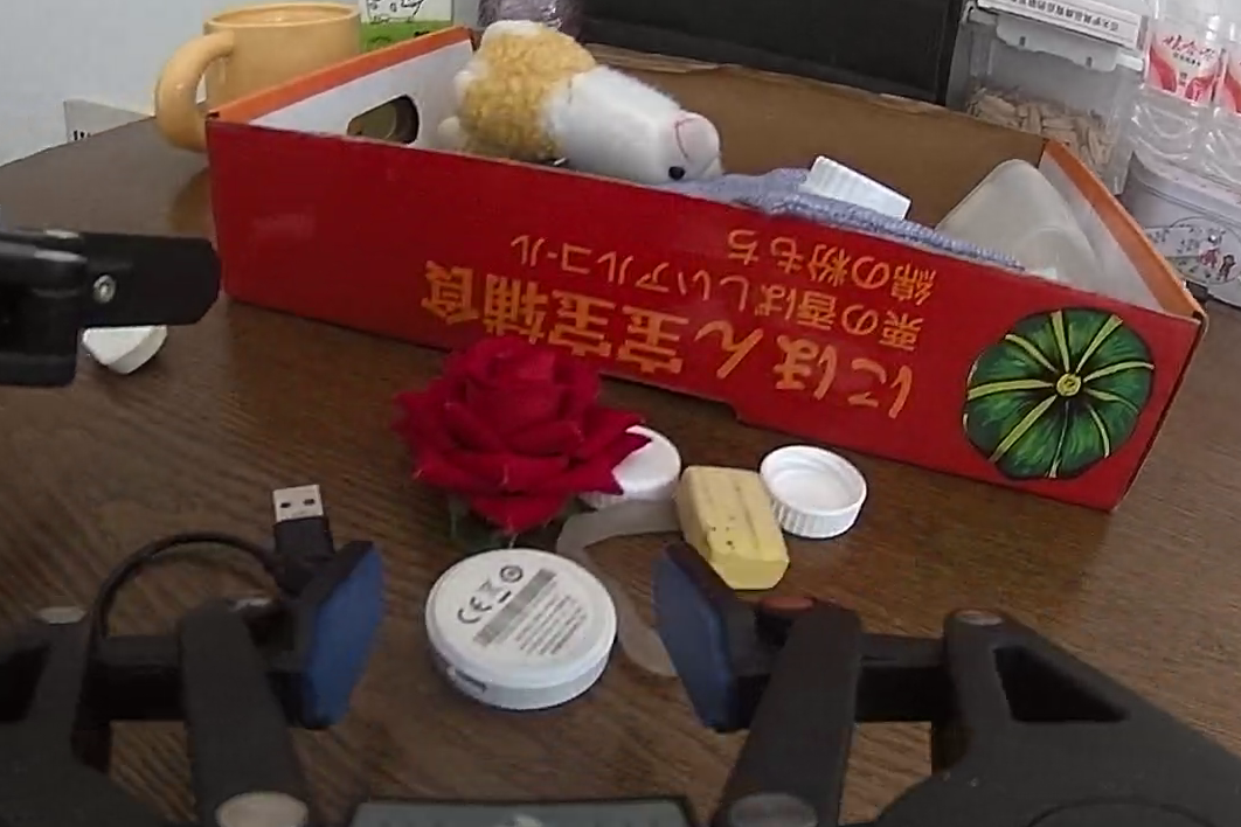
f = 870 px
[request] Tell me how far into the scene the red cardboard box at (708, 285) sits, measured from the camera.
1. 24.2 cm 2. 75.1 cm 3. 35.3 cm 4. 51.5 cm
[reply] 1
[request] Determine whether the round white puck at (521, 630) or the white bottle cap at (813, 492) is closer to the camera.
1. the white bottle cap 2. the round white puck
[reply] 2
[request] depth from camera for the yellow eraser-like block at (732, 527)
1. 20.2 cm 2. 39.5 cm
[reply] 1
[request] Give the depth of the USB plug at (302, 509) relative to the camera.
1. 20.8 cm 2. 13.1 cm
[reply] 1
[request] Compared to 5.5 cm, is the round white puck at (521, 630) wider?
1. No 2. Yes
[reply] 1
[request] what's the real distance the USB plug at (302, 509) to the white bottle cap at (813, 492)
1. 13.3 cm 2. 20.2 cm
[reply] 1
